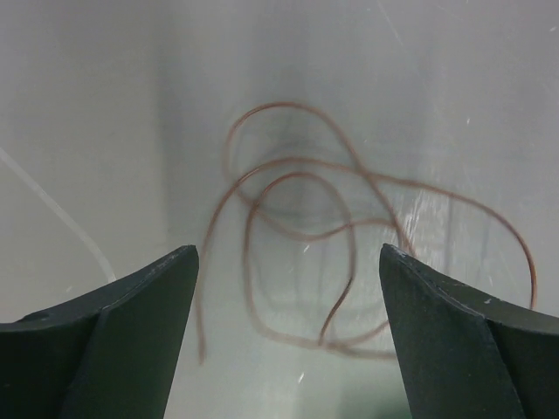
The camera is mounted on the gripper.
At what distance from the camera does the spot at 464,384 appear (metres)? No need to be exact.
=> Roughly 0.08 m from the viewpoint.
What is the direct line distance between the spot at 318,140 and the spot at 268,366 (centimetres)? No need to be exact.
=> My estimate is 14 cm.
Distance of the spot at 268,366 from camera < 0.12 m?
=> Nope.
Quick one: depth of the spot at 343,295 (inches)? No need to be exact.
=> Roughly 8 in.
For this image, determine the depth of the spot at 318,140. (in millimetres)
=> 178 mm.
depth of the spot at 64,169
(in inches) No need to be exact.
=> Roughly 7 in from the viewpoint.
